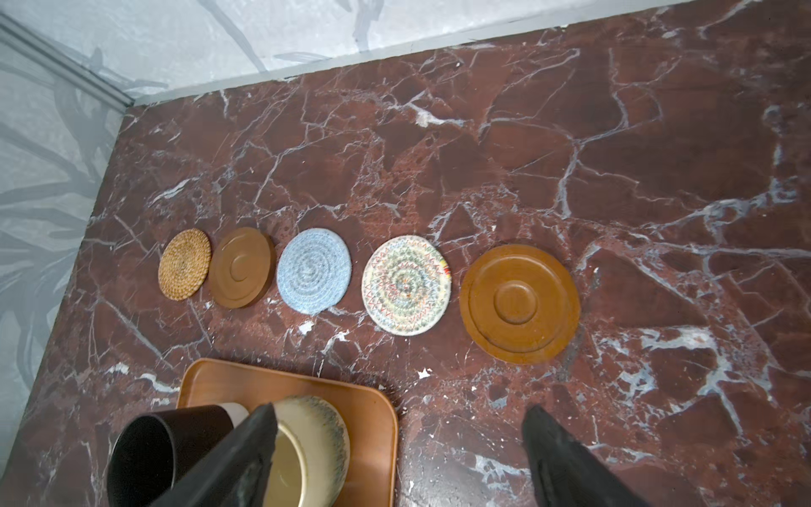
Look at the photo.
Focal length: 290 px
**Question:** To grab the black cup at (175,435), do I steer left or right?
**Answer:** Left.

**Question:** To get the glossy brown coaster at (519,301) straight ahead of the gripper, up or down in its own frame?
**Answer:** Shift down.

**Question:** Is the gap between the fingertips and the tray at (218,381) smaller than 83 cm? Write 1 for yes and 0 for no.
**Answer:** 1

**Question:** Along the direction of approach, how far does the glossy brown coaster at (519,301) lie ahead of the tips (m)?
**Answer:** About 0.171 m, forward only.

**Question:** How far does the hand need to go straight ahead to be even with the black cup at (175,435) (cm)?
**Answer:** Roughly 10.6 cm.

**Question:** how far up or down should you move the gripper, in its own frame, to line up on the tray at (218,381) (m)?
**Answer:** In the tool frame, the vertical correction needed to align with the tray at (218,381) is 0.224 m down.

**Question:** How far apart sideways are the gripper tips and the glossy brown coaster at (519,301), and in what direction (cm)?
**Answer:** Just about 12.7 cm right.

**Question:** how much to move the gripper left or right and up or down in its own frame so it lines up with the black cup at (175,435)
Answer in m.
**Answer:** To center the black cup at (175,435) on the tool axis, the gripper moves 0.200 m left and 0.170 m down.

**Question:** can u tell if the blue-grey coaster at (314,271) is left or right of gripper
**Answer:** From what I can see, left.

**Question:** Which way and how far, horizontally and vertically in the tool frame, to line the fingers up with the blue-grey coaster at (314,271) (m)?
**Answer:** Move the gripper 0.100 m left and 0.096 m down.

